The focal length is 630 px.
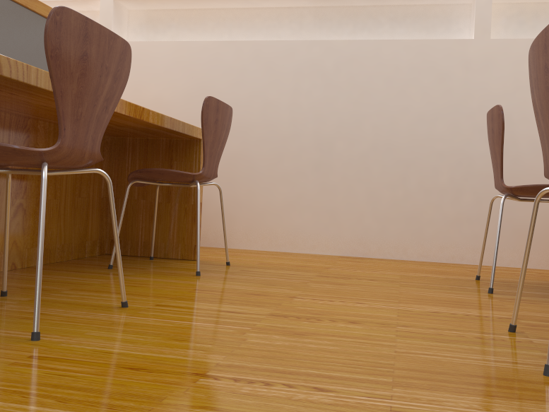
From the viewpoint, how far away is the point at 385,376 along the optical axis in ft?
3.68

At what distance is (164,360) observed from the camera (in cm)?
115

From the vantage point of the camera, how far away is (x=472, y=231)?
336 cm

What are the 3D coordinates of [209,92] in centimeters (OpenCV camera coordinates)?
(-38, -66, 365)

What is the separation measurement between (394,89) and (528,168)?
82 centimetres

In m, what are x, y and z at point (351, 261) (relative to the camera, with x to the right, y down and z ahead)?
(0.39, 0.28, 3.19)

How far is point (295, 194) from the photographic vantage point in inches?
140

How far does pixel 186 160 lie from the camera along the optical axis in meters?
2.88

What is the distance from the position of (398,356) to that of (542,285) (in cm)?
158

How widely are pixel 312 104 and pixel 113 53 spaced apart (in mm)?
2130

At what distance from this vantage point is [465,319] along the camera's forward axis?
5.68 ft

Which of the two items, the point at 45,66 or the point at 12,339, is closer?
the point at 12,339

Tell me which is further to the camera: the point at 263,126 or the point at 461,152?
the point at 263,126

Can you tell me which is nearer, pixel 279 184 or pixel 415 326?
pixel 415 326

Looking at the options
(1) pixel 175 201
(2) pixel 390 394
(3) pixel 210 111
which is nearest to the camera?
(2) pixel 390 394

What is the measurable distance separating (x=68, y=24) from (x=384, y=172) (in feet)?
7.84

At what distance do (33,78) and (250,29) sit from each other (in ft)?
8.01

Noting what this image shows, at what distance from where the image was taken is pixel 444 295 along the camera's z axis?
215 centimetres

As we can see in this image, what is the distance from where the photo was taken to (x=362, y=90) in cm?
347

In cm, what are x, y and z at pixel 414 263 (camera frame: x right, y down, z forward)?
(72, 30, 324)

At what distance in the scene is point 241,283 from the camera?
222 cm

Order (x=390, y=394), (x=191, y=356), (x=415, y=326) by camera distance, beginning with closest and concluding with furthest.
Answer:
(x=390, y=394) → (x=191, y=356) → (x=415, y=326)

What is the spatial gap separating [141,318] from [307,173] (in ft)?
6.99
